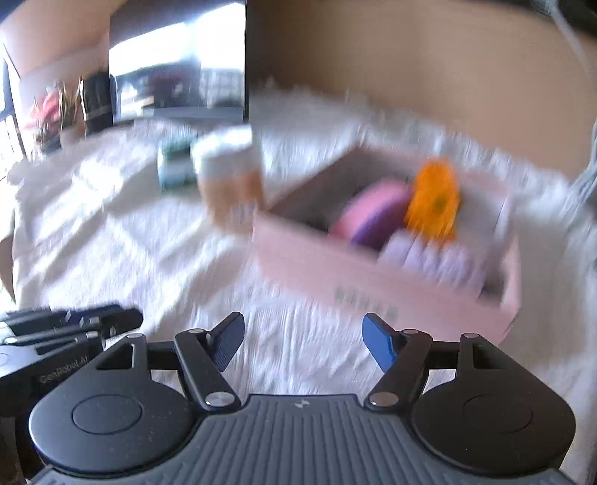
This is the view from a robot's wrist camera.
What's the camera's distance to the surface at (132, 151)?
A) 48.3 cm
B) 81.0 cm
A
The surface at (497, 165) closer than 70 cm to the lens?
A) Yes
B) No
A
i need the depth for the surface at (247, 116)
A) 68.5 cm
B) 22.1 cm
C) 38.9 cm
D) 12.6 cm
C
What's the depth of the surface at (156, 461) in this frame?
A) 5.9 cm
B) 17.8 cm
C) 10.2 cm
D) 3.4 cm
D
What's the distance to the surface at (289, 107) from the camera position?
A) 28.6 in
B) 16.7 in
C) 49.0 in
B
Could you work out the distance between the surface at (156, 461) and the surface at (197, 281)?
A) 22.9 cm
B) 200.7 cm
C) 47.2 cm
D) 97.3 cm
A
